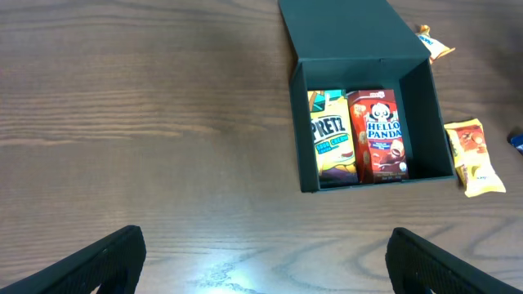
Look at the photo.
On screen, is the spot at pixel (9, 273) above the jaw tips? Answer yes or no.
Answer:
no
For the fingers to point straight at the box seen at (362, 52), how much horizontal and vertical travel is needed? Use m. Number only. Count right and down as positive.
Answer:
(0.143, -0.027)
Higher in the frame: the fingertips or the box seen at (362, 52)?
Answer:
the box seen at (362, 52)
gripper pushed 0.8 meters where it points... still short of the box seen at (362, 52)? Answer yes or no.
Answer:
no
